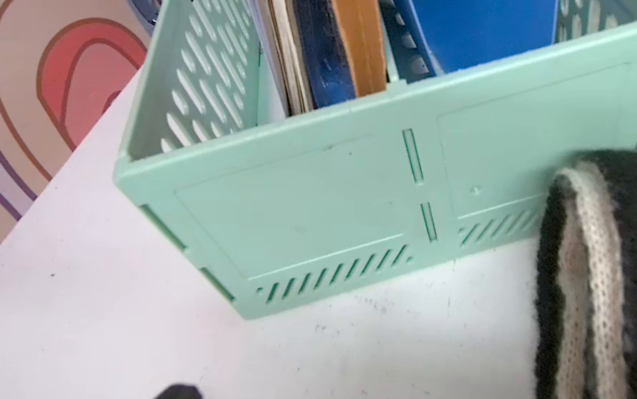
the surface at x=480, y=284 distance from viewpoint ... 7.3 inches
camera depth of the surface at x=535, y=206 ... 6.8 inches
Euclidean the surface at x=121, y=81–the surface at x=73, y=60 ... 1.5 inches
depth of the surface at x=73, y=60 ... 14.1 inches
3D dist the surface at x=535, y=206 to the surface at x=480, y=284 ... 1.5 inches
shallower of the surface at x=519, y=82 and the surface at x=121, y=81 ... The surface at x=519, y=82
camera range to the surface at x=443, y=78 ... 5.0 inches
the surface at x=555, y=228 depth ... 6.1 inches
